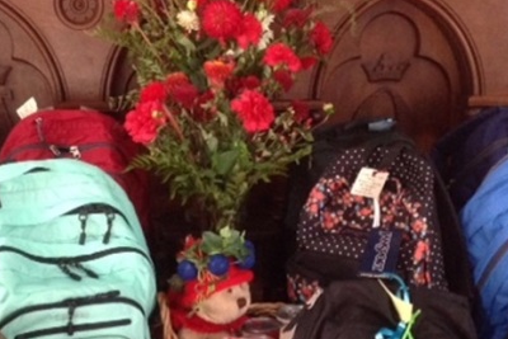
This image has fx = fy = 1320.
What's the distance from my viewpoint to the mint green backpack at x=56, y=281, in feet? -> 7.2ft
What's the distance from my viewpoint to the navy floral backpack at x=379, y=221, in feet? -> 8.0ft
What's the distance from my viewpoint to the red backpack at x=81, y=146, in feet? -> 8.6ft
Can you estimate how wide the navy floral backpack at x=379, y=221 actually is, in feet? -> 1.0ft
